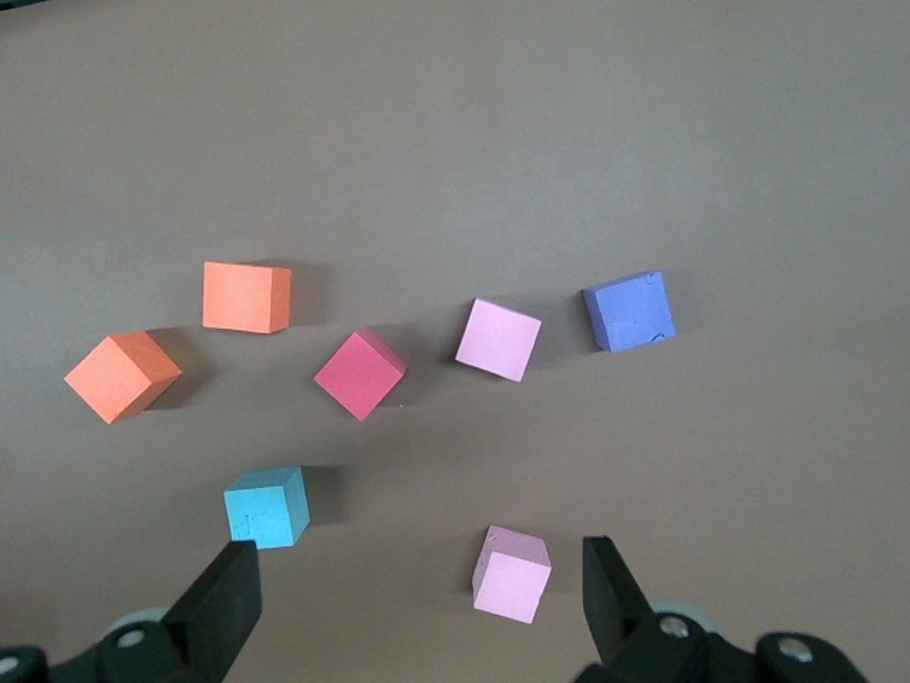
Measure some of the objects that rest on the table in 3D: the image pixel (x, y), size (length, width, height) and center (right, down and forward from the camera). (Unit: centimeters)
- orange cube: [245, 298], [6.8, 6.0, 5.7], [-19.3, -4.3, 52.8] cm
- orange cube: [125, 373], [7.2, 6.8, 5.8], [-31.6, 3.4, 54.0] cm
- pink cube: [512, 571], [6.8, 6.7, 6.1], [5.2, 22.6, 54.9] cm

